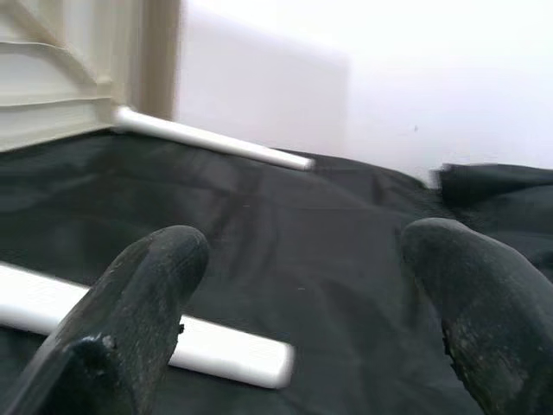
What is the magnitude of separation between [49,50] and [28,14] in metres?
0.050

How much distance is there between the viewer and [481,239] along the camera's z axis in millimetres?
78

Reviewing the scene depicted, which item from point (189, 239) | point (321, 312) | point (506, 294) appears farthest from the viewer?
point (321, 312)

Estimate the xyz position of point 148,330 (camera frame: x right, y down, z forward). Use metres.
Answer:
(-0.025, 0.025, 0.067)

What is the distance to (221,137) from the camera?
0.629 meters

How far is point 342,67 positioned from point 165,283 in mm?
695

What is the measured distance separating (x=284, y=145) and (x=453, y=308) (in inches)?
26.64

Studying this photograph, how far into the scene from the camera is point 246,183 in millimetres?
479

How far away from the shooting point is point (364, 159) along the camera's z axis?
0.731 metres

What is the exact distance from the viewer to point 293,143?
0.736 m

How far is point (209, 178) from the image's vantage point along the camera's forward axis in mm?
473

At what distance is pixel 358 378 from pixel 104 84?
0.572 m

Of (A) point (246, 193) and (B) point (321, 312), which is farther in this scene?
(A) point (246, 193)

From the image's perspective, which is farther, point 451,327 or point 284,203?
point 284,203

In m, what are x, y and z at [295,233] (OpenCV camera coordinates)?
(0.020, 0.031, 0.359)

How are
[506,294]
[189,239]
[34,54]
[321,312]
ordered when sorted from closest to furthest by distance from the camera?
1. [506,294]
2. [189,239]
3. [321,312]
4. [34,54]

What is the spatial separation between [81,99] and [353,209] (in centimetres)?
43.3

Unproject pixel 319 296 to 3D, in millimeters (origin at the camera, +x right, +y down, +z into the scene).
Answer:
(33, 73, 272)

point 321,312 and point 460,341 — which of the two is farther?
point 321,312

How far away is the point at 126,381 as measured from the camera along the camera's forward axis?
0.060 metres

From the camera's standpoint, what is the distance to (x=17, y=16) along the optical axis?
0.390 meters

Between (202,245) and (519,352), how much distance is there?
7.5 cm

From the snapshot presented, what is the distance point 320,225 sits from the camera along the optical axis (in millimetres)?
382
